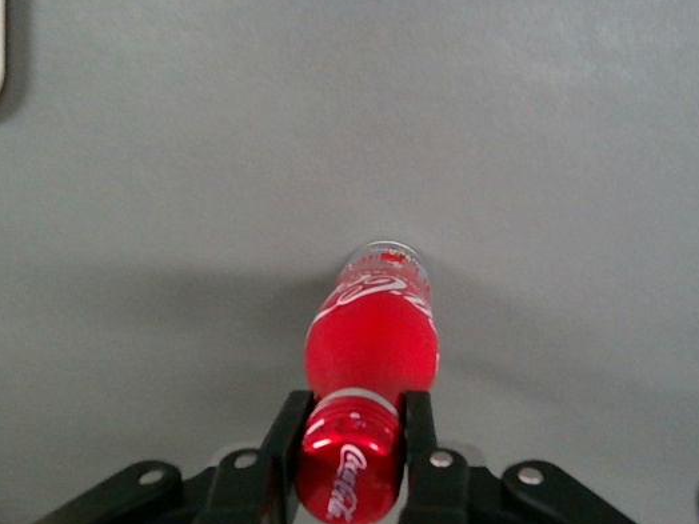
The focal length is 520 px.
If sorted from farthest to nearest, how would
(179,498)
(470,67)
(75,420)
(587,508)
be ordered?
1. (75,420)
2. (470,67)
3. (179,498)
4. (587,508)

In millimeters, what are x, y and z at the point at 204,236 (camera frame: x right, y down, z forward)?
(-86, -15, 313)

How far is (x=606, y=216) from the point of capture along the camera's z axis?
27.9cm

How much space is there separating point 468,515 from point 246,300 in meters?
0.240

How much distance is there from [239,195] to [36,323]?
0.521 feet

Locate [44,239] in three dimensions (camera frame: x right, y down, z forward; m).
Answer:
(-0.187, -0.014, 0.327)

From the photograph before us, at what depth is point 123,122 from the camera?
0.305m

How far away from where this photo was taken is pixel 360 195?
29.5 centimetres

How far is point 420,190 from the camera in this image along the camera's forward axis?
290 millimetres

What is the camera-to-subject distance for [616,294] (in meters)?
0.287

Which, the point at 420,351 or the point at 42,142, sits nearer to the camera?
the point at 420,351

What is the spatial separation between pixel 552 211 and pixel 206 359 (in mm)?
227

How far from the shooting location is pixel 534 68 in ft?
0.881

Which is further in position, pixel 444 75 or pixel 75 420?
pixel 75 420

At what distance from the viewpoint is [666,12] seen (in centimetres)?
25.4

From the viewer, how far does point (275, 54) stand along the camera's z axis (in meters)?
0.286

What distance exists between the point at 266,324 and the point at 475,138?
166 mm

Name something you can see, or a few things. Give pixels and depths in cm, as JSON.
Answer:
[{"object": "bottle", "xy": [371, 338], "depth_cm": 17.4}]
